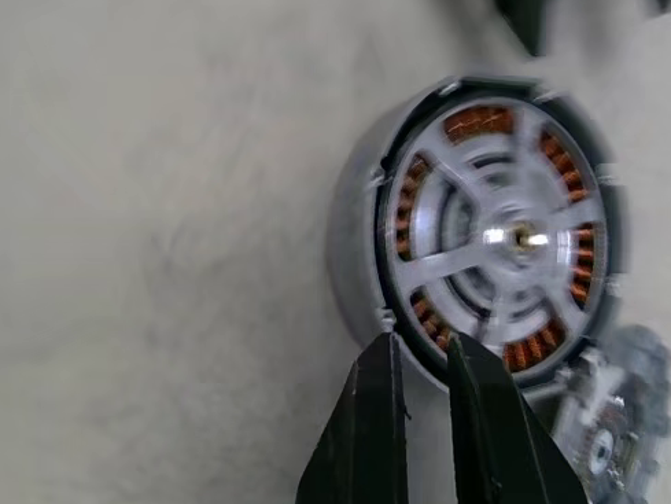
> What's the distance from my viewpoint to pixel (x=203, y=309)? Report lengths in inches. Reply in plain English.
In camera coordinates, pixel (x=203, y=309) has a depth of 5.0 inches.
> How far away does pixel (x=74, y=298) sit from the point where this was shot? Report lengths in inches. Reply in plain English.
Looking through the camera, pixel (x=74, y=298) is about 4.6 inches away.
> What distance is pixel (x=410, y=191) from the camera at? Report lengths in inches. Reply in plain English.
Relative to the camera, pixel (x=410, y=191) sits at a depth of 4.8 inches.
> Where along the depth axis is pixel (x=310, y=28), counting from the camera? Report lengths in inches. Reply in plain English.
The estimated depth of pixel (x=310, y=28) from the camera is 5.8 inches.
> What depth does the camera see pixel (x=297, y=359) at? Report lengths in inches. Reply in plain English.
From the viewpoint of this photo, pixel (x=297, y=359) is 5.3 inches away.
